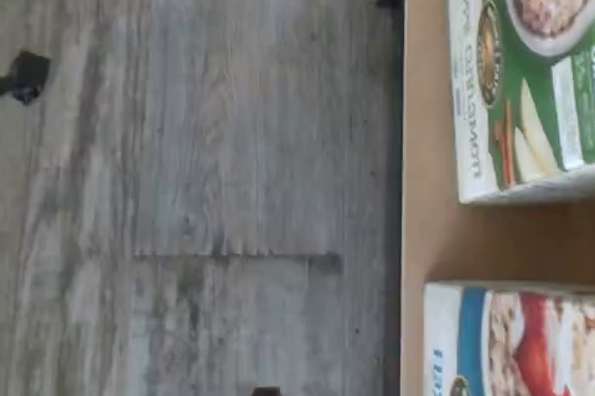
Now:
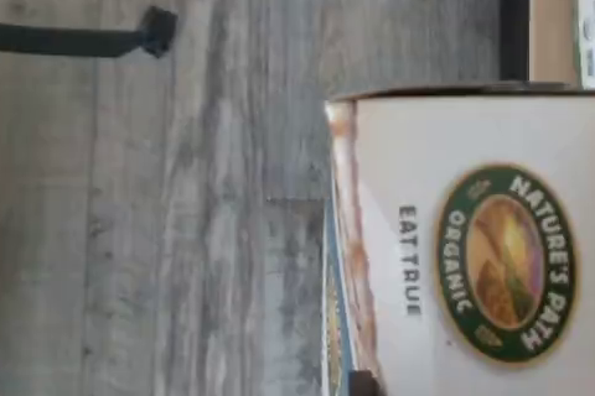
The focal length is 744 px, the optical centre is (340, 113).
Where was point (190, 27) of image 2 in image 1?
[63, 72]
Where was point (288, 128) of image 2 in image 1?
[163, 178]
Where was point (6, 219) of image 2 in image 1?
out of view
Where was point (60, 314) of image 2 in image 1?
out of view
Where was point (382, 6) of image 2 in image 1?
[269, 51]
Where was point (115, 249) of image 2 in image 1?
out of view
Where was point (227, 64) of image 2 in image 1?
[101, 111]
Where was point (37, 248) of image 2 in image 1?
out of view
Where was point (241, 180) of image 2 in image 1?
[108, 234]
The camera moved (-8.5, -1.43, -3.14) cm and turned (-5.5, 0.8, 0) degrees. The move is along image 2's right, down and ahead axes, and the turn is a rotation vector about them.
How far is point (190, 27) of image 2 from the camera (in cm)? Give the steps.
In image 1: (63, 72)
Lens distortion: small
With the camera's turn undone = (63, 72) rotated by (5.5, -0.8, 0) degrees = (48, -1)
Disparity in x = 48 - 190 = -142 px
Pixels from centre = 48 - 340 = -292 px
Depth = (focal length * move right - pixels from centre * move ahead) / disparity = (744 * (-8.5) - (-292) * (-3.14)) / (-142) = (-6324 - 916.88) / (-142) = -7240.88 / (-142) = 51.0 cm
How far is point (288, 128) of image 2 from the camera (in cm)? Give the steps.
In image 1: (163, 178)
Lens distortion: small
With the camera's turn undone = (163, 178) rotated by (5.5, -0.8, 0) degrees = (153, 107)
Disparity in x = 153 - 288 = -135 px
Pixels from centre = 153 - 340 = -187 px
Depth = (focal length * move right - pixels from centre * move ahead) / disparity = (744 * (-8.5) - (-187) * (-3.14)) / (-135) = (-6324 - 587.18) / (-135) = -6911.18 / (-135) = 51.2 cm
